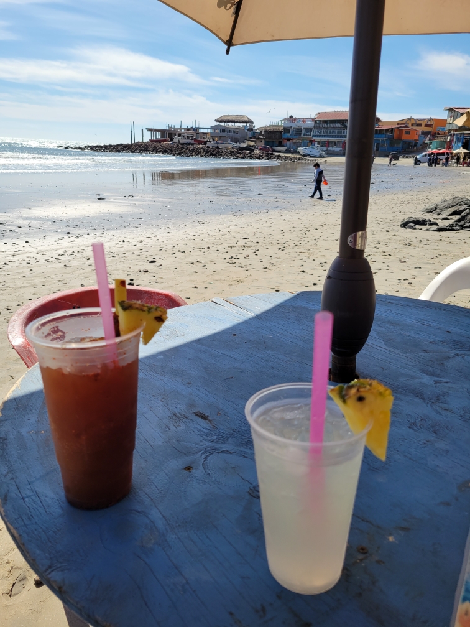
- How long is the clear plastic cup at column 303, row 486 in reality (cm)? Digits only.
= 16
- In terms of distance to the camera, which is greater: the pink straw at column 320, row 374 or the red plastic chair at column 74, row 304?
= red plastic chair
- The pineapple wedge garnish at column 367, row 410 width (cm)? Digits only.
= 4
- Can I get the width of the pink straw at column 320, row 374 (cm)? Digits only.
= 1
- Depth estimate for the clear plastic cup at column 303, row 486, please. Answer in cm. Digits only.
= 44
